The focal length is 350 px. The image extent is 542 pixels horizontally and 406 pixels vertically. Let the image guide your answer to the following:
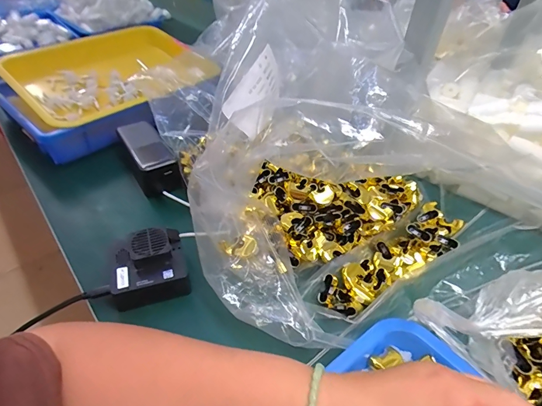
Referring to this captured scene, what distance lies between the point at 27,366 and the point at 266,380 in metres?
0.160

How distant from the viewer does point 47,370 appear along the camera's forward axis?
0.742 feet

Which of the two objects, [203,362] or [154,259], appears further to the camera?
[154,259]

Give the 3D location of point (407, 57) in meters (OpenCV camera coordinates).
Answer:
(0.156, -0.168, 0.408)

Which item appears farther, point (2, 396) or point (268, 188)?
point (268, 188)

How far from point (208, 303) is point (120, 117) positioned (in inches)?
13.20

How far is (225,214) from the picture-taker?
15.29 inches

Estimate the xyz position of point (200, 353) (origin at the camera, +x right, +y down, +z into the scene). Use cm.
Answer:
(-5.2, 11.1, 25.2)

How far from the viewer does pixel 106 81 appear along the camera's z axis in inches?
23.27

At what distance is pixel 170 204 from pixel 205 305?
0.512 ft

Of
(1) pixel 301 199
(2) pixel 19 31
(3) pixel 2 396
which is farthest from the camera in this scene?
(2) pixel 19 31

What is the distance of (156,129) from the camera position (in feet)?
1.686

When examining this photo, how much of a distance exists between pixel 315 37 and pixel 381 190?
24.0cm

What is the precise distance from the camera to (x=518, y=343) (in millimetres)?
317

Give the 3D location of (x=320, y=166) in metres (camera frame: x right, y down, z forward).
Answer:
(0.067, -0.050, 0.477)

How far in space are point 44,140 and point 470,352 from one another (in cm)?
56.7

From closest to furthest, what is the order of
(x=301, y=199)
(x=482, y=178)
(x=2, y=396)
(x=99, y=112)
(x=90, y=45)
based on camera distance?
(x=2, y=396)
(x=301, y=199)
(x=482, y=178)
(x=99, y=112)
(x=90, y=45)

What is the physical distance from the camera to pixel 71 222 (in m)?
0.445

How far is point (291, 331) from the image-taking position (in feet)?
1.055

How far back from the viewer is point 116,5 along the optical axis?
2.996 ft

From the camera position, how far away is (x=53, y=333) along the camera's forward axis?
0.846 ft

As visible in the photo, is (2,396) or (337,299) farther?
(337,299)

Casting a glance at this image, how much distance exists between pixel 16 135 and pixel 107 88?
0.234m
